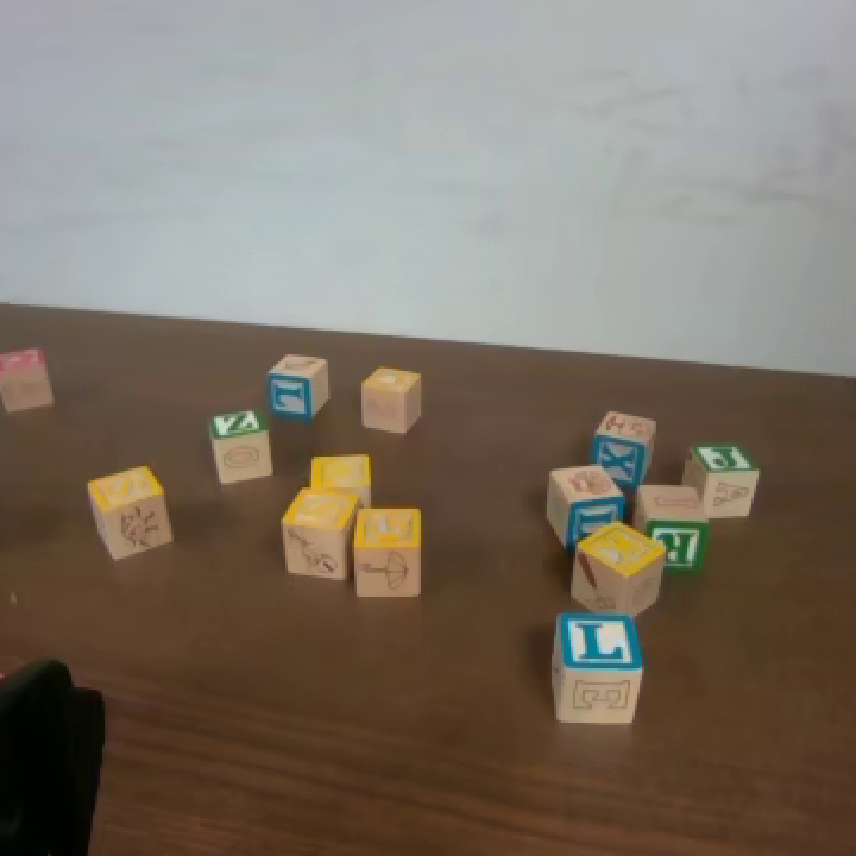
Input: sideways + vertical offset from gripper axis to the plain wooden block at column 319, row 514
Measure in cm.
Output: It's 6.9 cm left and 12.2 cm down in the gripper's frame.
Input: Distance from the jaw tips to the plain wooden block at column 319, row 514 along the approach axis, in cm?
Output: That'd be 24.8 cm.
